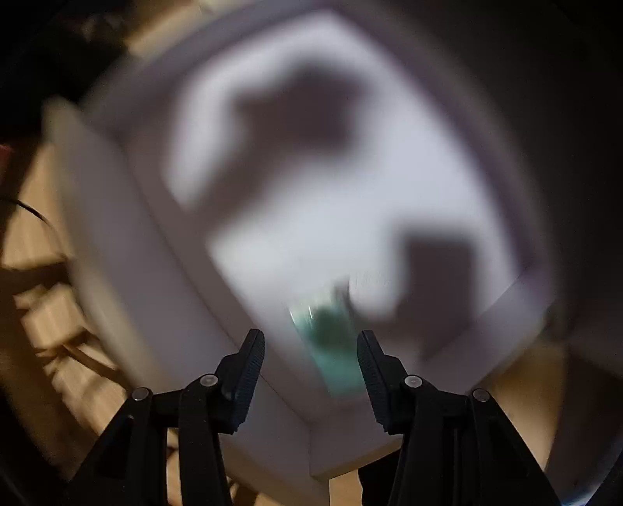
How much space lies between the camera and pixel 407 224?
0.689ft

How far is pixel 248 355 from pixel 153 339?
0.344 ft

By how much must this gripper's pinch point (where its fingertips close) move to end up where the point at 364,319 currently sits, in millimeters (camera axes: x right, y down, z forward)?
(50, 11, 92)

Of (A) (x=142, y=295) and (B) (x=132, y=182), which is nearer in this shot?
(A) (x=142, y=295)

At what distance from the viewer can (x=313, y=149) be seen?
0.20 m

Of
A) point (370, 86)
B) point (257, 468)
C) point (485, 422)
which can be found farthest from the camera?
point (370, 86)

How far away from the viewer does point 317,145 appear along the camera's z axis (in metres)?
0.20

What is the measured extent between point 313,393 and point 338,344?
0.07 meters

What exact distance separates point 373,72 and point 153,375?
345 millimetres

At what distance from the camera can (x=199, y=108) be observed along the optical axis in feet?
0.64

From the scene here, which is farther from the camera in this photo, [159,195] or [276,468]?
[159,195]

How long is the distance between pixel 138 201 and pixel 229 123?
12.8 cm

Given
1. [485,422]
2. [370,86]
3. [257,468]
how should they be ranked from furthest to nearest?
[370,86] → [257,468] → [485,422]

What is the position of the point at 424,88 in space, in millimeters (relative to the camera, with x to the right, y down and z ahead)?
(130, -206, 190)

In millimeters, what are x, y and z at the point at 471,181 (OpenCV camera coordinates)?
(174, -96, 204)

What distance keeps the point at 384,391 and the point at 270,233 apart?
0.17 m

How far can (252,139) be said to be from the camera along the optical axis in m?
0.20

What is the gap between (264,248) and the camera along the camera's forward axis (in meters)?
0.21

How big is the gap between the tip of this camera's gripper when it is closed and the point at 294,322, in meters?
0.10

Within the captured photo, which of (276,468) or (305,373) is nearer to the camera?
(276,468)

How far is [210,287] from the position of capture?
0.22 meters

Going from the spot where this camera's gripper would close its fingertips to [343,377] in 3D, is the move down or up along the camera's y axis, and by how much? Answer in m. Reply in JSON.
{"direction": "down", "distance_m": 0.076}

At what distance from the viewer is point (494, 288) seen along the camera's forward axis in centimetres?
21.8

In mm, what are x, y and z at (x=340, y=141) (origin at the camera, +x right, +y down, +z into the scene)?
(28, -120, 201)

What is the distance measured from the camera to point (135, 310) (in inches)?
5.64

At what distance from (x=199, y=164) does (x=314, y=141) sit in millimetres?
115

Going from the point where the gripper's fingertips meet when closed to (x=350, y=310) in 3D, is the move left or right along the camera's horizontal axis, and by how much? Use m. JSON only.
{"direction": "right", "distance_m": 0.036}
